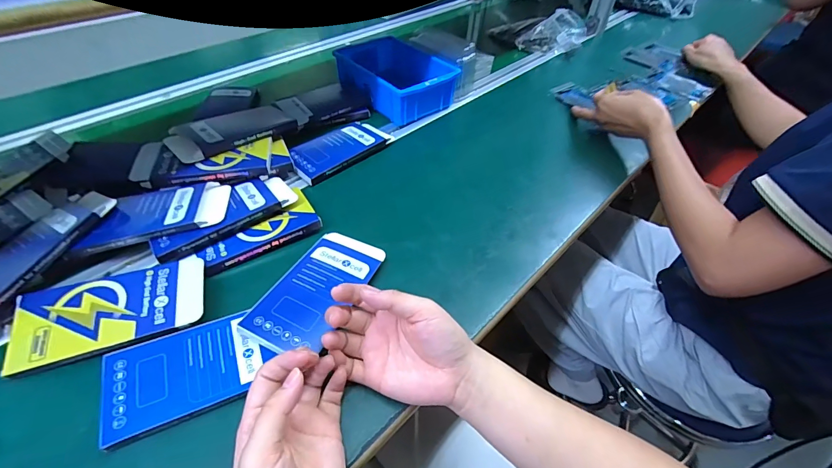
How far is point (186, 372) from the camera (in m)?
0.316
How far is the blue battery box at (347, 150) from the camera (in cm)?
55.1
